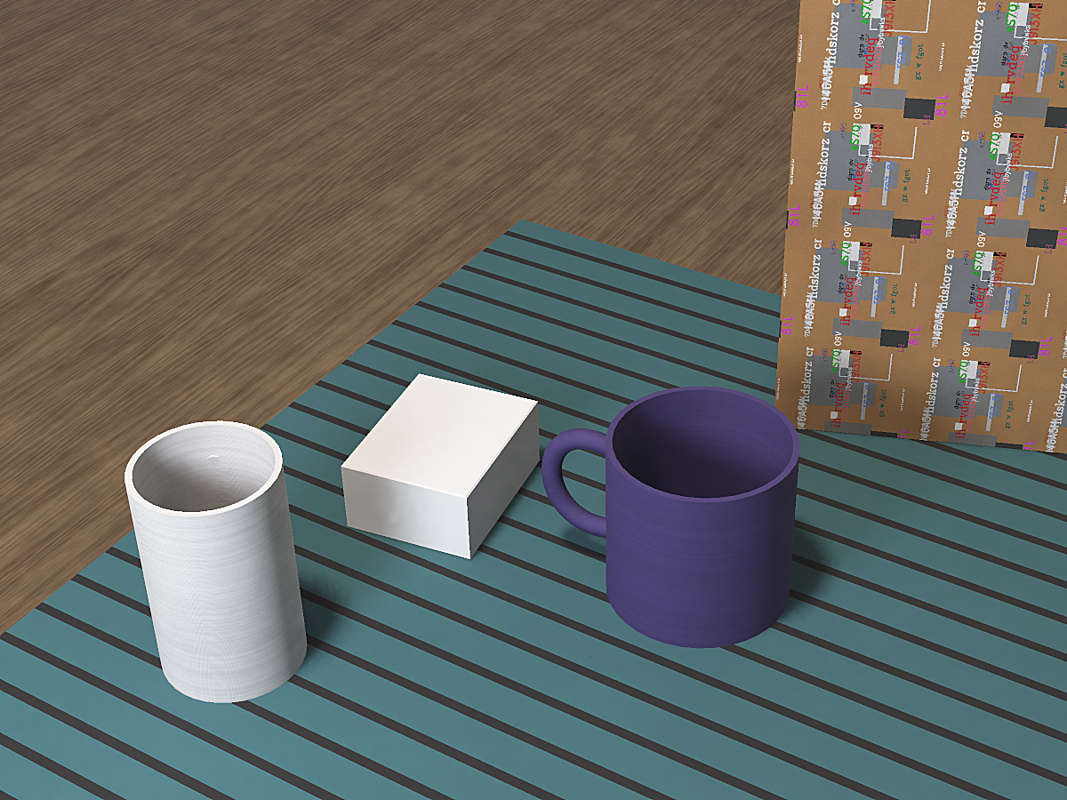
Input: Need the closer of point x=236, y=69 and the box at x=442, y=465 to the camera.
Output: The box at x=442, y=465
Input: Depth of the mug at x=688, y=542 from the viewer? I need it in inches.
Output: Approximately 31.4 inches
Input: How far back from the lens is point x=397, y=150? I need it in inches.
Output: Approximately 124.0 inches
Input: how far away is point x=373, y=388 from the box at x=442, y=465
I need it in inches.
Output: Approximately 5.4 inches
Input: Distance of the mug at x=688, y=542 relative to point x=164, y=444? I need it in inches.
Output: Approximately 9.3 inches
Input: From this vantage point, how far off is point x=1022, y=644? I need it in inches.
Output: Approximately 32.6 inches
